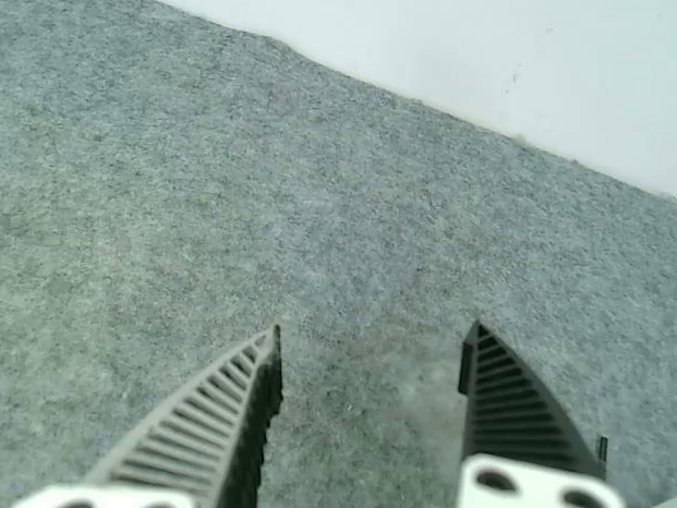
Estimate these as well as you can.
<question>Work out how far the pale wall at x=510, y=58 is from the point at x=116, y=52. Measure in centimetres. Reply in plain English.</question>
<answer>The distance of the pale wall at x=510, y=58 from the point at x=116, y=52 is about 24.1 centimetres.</answer>
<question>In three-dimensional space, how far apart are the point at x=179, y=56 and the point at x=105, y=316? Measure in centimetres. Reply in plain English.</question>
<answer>The point at x=179, y=56 and the point at x=105, y=316 are 17.6 centimetres apart.</answer>
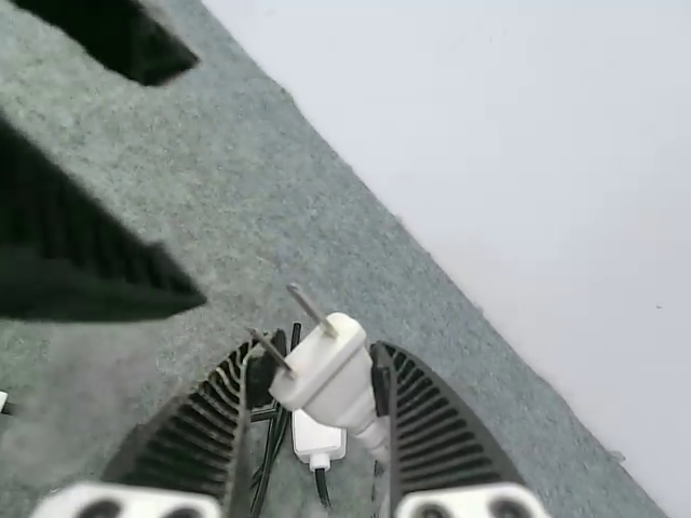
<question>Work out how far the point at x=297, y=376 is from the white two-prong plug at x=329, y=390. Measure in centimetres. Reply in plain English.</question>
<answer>The distance of the point at x=297, y=376 from the white two-prong plug at x=329, y=390 is about 0.7 centimetres.</answer>
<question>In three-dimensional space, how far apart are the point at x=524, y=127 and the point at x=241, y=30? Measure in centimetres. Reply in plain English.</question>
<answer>The point at x=524, y=127 and the point at x=241, y=30 are 32.3 centimetres apart.</answer>
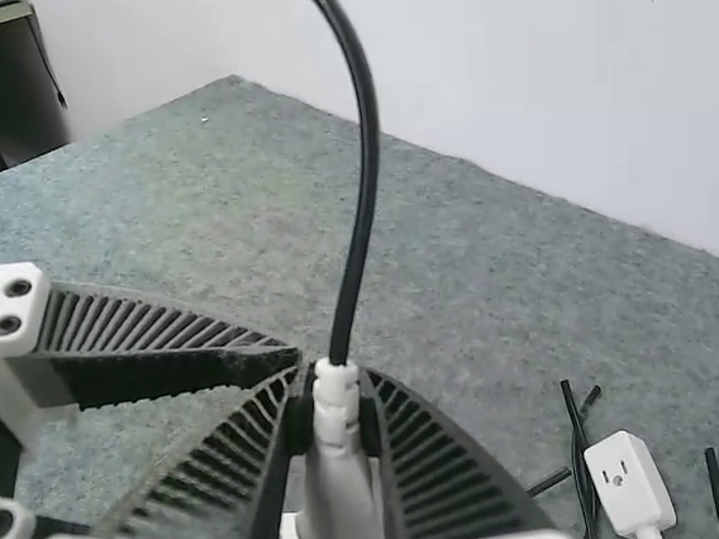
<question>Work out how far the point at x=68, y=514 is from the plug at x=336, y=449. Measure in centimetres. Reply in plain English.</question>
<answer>The distance of the point at x=68, y=514 from the plug at x=336, y=449 is about 27.6 centimetres.</answer>
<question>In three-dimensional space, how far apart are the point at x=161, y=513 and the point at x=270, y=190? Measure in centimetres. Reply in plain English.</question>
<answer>The point at x=161, y=513 and the point at x=270, y=190 are 47.3 centimetres apart.</answer>
